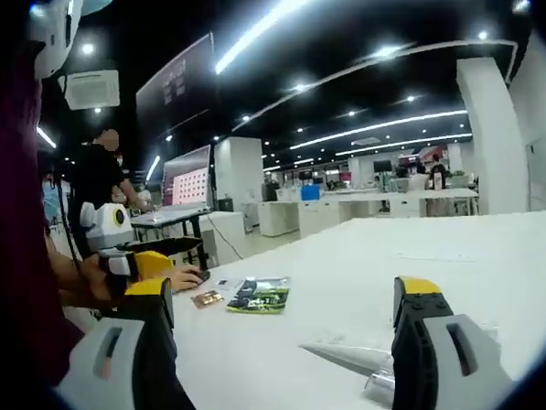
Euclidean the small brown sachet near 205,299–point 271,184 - 376 centimetres
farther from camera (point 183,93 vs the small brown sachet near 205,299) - point 183,93
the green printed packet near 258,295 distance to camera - 39 centimetres
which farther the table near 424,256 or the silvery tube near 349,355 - the table
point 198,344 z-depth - 23 centimetres
